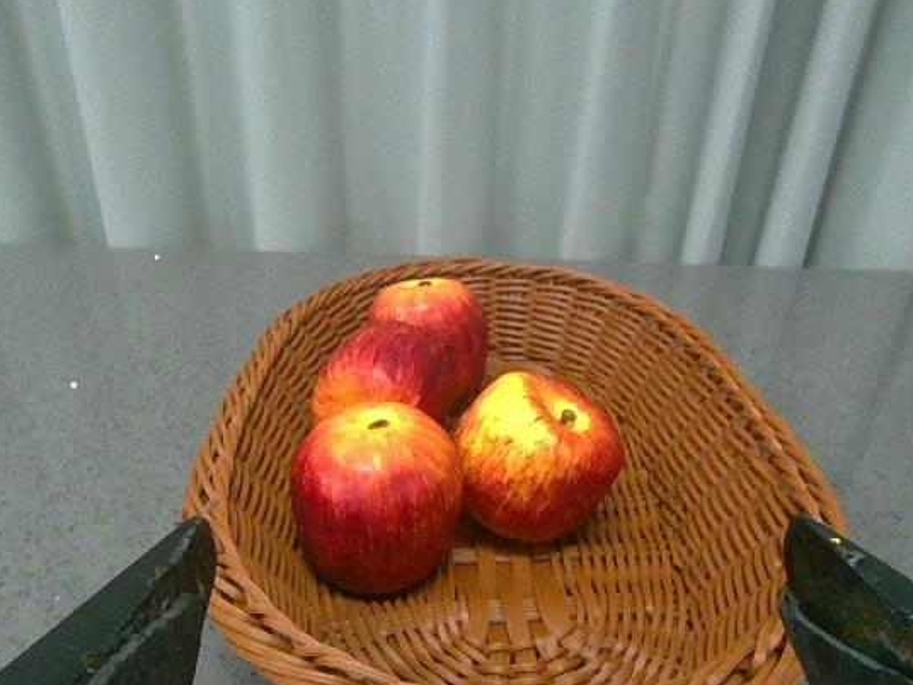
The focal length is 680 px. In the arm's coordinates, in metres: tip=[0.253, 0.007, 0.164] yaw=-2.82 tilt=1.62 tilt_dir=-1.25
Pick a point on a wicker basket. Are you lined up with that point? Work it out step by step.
Wicker basket: at (700, 648)
Where the gripper would land if lowered vertically: below the picture
Gap right in the picture ≈ 0.091 m
Gap up in the picture ≈ 0.088 m
Picture right, in the arm's axes = (cos(yaw), sin(yaw)) = (cos(-2.82), sin(-2.82)) = (-0.949, -0.316)
Picture up, in the arm's axes = (-sin(yaw), cos(yaw)) = (0.316, -0.949)
Move = gap right × picture right + gap up × picture up = 0.091 × (-0.949, -0.316) + 0.088 × (0.316, -0.949) = (-0.059, -0.112) m
Target = tip + move = (0.253, 0.007) + (-0.059, -0.112) = (0.194, -0.105) m
Distance to move = √((-0.059)² + (-0.112)²) = 0.127 m
Lined up (within 0.02 m)? 0.127 ≥ 0.02, so no
